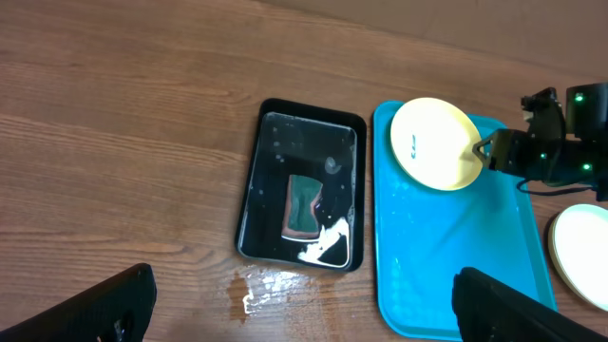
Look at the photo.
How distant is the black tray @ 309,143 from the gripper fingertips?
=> 44.8 cm
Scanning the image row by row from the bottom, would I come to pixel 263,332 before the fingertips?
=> yes
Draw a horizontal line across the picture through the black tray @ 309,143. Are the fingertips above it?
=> no
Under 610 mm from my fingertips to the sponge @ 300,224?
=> yes
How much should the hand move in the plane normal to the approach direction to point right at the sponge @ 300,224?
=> 0.7 cm left, 20.8 cm down
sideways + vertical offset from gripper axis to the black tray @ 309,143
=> 0.6 cm right, 12.0 cm down
